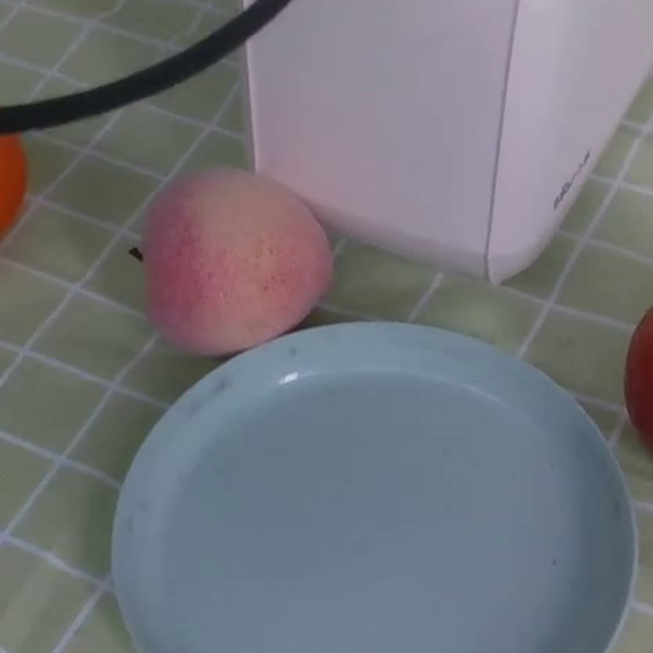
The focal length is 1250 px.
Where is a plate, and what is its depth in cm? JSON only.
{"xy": [374, 544], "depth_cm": 46.5}
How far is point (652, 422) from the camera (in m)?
0.439
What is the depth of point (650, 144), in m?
0.578
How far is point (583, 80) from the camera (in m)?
0.458
